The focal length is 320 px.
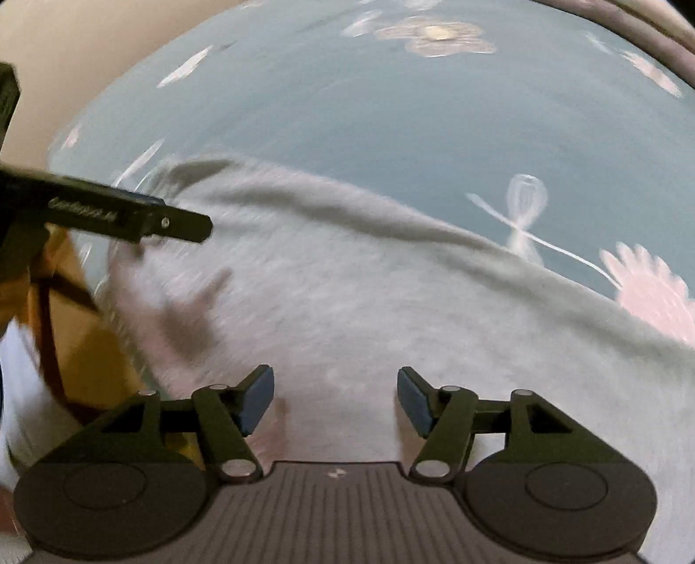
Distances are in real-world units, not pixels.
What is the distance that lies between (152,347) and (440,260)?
0.722 feet

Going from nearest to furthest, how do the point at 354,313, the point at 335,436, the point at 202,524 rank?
the point at 202,524, the point at 335,436, the point at 354,313

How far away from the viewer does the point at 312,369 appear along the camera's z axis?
19.2 centimetres

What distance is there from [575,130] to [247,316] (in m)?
0.368

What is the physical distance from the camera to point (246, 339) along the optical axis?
8.19 inches

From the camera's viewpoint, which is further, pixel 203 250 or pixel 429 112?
pixel 429 112

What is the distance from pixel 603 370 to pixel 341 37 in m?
0.530

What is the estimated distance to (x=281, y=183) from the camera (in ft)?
0.887

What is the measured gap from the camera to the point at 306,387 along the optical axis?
0.187 m

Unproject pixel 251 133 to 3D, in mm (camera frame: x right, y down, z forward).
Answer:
(-101, -161, 318)

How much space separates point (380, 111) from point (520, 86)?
18.5 cm

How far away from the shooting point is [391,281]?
0.212 m

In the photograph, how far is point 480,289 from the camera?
0.198 m

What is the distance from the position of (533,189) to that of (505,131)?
0.077m

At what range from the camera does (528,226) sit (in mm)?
220

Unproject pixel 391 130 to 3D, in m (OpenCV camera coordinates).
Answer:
(0.042, -0.142, 0.284)

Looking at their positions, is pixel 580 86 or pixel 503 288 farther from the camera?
pixel 580 86

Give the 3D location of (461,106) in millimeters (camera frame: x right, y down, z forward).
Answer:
(119, -182, 291)

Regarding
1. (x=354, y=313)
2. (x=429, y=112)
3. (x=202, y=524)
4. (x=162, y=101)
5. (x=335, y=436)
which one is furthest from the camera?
(x=162, y=101)

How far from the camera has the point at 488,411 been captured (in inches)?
3.29

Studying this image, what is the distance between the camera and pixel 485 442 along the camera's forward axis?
0.144m

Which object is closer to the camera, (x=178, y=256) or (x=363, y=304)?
(x=363, y=304)

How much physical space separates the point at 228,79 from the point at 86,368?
3.081ft
